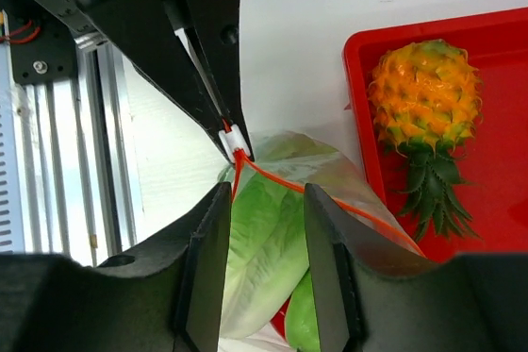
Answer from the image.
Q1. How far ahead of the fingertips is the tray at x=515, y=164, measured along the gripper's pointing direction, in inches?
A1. 6.3 in

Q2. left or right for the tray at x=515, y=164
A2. right

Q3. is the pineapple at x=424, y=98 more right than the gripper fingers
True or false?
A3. true

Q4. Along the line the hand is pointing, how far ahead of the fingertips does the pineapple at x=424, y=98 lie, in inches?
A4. 5.9 in

